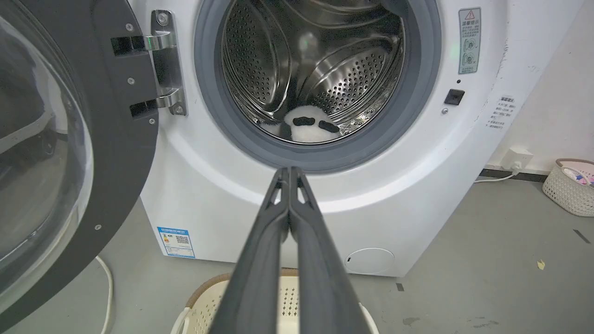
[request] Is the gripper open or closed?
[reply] The gripper is closed, with its fingertips together.
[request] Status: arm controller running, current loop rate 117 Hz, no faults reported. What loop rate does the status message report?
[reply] The reported loop rate is 117 Hz.
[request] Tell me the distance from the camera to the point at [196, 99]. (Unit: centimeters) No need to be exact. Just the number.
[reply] 35
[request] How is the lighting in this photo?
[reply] Bright and fairly even
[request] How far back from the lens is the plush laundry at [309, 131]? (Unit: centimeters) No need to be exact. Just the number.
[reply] 53
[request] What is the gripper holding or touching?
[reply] Nothing
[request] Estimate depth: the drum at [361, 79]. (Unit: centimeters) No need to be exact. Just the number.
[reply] 66
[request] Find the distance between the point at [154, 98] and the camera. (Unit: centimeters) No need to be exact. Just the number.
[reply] 29
